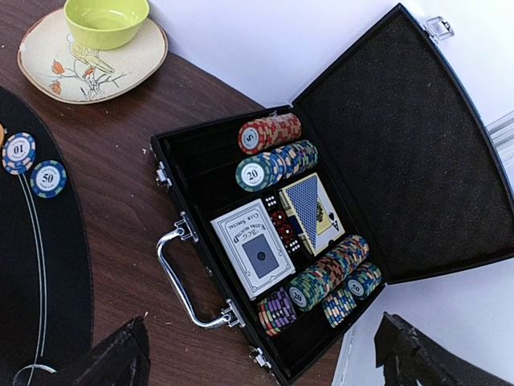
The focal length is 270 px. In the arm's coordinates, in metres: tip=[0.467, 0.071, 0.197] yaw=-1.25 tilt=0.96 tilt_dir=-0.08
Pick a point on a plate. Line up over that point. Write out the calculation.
Plate: pixel (75, 74)
Where the gripper would land: (175, 318)
Gap right in the image ≈ -0.168 m
Gap up in the image ≈ 0.251 m
Image right, in the arm's axes = (cos(yaw), sin(yaw)) = (cos(-1.25), sin(-1.25)) = (0.315, -0.949)
Image up, in the arm's axes = (-sin(yaw), cos(yaw)) = (0.949, 0.315)
Move = gap right · image right + gap up · image up = -0.168 · (0.315, -0.949) + 0.251 · (0.949, 0.315) = (0.185, 0.238) m
New position = tip + move = (0.467, 0.071) + (0.185, 0.238) = (0.652, 0.309) m
Length of the move = √(0.185² + 0.238²) = 0.301 m
Lined up before moving (within 0.02 m)? 0.301 ≥ 0.02, so no
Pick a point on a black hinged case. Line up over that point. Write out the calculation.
Black hinged case: pixel (409, 169)
Where the gripper would land: (175, 318)
Gap right in the image ≈ 0.222 m
Gap up in the image ≈ 0.154 m
Image right, in the arm's axes = (cos(yaw), sin(yaw)) = (cos(-1.25), sin(-1.25)) = (0.315, -0.949)
Image up, in the arm's axes = (-sin(yaw), cos(yaw)) = (0.949, 0.315)
Move = gap right · image right + gap up · image up = 0.222 · (0.315, -0.949) + 0.154 · (0.949, 0.315) = (0.216, -0.162) m
New position = tip + move = (0.467, 0.071) + (0.216, -0.162) = (0.683, -0.091) m
Length of the move = √(0.216² + (-0.162)²) = 0.270 m
Lined up before moving (within 0.02 m)? 0.270 ≥ 0.02, so no
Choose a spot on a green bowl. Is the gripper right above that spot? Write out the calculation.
Green bowl: pixel (84, 15)
Where the gripper would land: (175, 318)
Gap right in the image ≈ -0.193 m
Gap up in the image ≈ 0.334 m
Image right, in the arm's axes = (cos(yaw), sin(yaw)) = (cos(-1.25), sin(-1.25)) = (0.315, -0.949)
Image up, in the arm's axes = (-sin(yaw), cos(yaw)) = (0.949, 0.315)
Move = gap right · image right + gap up · image up = -0.193 · (0.315, -0.949) + 0.334 · (0.949, 0.315) = (0.256, 0.288) m
New position = tip + move = (0.467, 0.071) + (0.256, 0.288) = (0.723, 0.359) m
Length of the move = √(0.256² + 0.288²) = 0.385 m
Lined up (within 0.02 m)? 0.385 ≥ 0.02, so no
